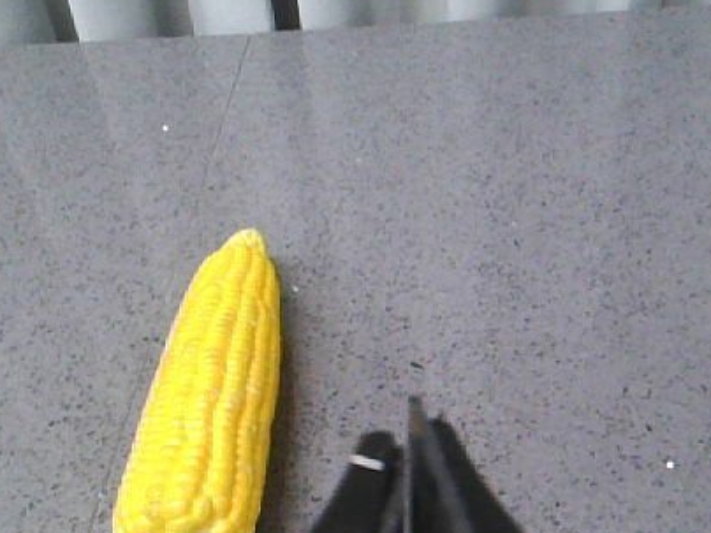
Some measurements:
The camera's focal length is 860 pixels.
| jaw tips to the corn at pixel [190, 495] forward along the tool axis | 5.3 in |
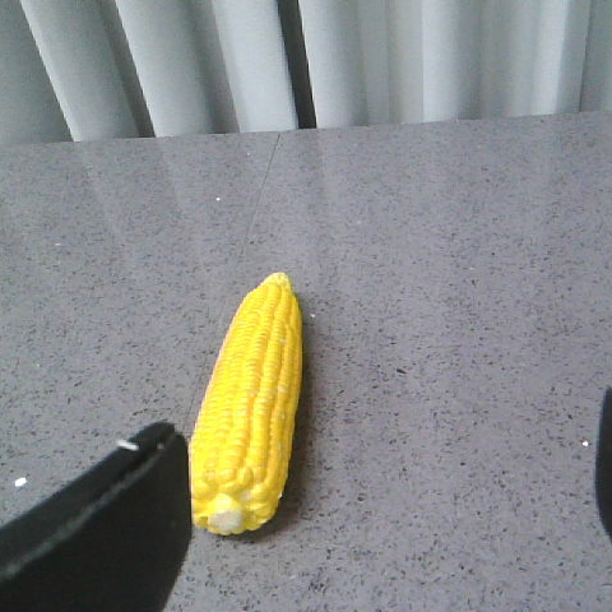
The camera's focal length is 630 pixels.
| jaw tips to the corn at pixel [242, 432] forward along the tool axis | 5.8 in |
